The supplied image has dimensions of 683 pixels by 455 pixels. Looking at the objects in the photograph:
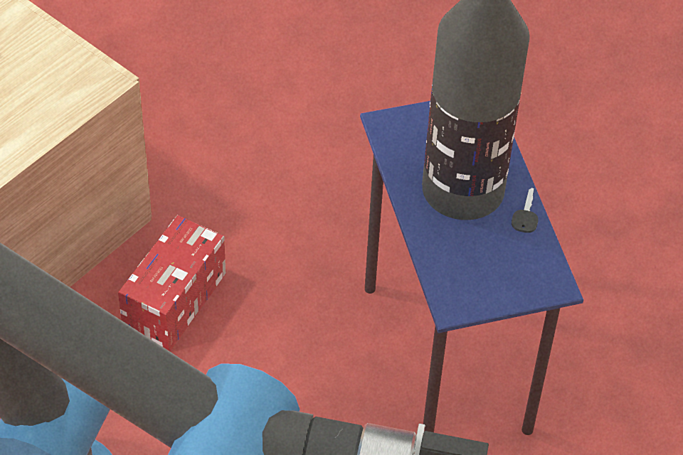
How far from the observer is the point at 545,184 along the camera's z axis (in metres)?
2.251

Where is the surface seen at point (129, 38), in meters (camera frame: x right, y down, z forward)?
(-0.287, -0.256, 2.387)

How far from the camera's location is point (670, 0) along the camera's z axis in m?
2.461

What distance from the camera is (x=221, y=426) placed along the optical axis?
159.5cm

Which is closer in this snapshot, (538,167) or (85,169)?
(85,169)

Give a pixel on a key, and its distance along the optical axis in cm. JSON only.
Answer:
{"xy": [525, 217], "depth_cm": 183.6}

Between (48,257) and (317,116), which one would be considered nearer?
(48,257)

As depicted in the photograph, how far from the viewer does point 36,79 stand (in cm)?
199.4

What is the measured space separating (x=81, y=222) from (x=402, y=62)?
0.538 meters

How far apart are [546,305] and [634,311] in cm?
39.1

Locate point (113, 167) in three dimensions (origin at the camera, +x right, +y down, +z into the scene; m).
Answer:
(-0.266, -0.070, 2.057)

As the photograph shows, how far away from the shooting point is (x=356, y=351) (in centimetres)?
208.6

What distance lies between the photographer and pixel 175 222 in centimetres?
209.8

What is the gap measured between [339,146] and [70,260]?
0.396m

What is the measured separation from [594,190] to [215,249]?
0.506 metres

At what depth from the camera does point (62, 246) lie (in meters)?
2.065

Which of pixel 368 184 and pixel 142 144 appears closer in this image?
pixel 142 144

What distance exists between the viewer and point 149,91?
2.330 metres
